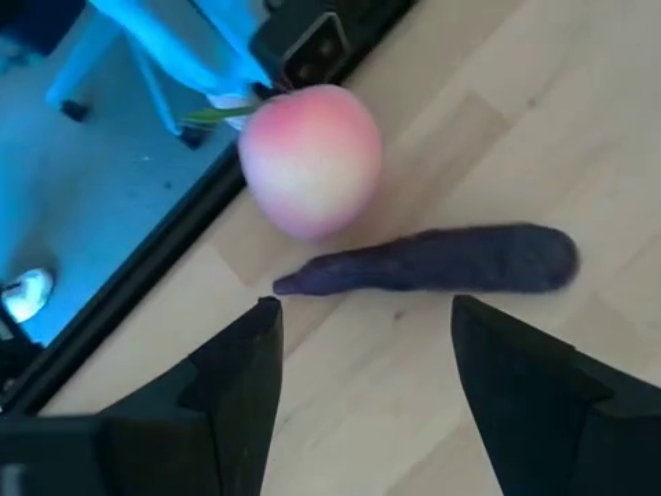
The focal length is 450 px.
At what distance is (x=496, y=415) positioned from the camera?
0.08m

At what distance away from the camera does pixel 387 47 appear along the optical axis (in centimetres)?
27.0

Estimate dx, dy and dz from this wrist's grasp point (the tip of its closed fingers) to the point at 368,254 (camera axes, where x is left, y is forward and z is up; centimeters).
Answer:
(-1.1, 13.4, 1.5)

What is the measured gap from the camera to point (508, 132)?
250mm

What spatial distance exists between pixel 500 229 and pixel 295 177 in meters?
0.11

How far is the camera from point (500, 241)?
21.9 centimetres

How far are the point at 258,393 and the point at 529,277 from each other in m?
0.17

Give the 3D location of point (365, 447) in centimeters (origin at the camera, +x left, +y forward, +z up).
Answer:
(-1.9, 24.3, -10.9)

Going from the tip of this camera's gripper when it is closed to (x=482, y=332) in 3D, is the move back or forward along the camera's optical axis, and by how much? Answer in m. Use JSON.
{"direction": "back", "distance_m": 0.020}

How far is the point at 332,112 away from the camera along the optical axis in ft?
0.70

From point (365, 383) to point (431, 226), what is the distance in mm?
95

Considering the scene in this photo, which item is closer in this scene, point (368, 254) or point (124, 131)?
point (368, 254)

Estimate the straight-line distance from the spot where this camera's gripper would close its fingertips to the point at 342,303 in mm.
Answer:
148

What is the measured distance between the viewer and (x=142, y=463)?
0.04 meters

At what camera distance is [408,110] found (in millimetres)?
263

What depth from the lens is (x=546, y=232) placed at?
0.22m

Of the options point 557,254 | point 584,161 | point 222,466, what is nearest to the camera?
point 222,466

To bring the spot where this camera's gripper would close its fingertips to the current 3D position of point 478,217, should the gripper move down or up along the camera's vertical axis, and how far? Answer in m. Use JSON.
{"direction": "up", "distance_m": 0.036}

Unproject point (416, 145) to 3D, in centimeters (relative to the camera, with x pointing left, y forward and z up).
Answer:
(-5.0, 25.9, 5.9)

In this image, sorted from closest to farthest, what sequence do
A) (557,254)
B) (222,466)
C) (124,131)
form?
1. (222,466)
2. (557,254)
3. (124,131)

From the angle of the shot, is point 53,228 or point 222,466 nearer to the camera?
point 222,466

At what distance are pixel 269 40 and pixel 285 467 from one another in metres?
0.23

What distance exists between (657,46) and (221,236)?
0.27m

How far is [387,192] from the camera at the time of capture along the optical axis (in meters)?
0.26

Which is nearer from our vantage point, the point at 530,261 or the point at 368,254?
the point at 530,261

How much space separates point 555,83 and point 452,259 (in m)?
0.12

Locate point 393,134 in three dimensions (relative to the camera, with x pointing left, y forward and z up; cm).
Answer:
(-3.7, 26.3, 6.7)
